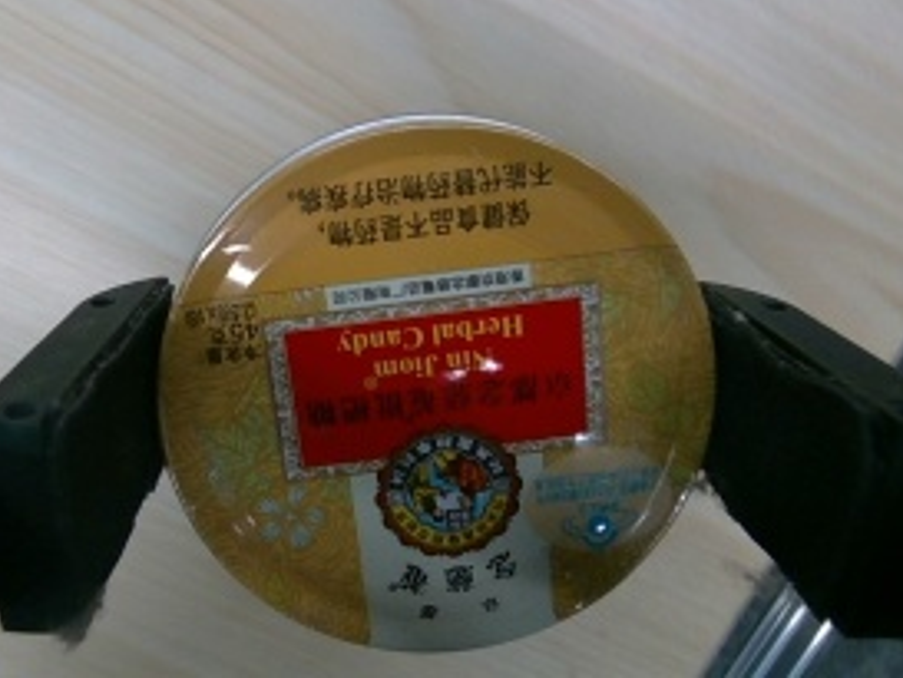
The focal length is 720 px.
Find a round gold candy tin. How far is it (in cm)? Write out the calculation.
Position in the image: (438, 381)
Edges: (303, 623), (565, 152)
Size in pixels = √((565 - 303)² + (623 - 152)²) = 539 px
Actual size ≈ 5.9 cm
Distance from the camera = focal length × actual size / size in pixels = 720 × 5.9 / 539 = 7.9 cm
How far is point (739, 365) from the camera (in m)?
0.08
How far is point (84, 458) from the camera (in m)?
0.07
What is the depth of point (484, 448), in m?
0.08
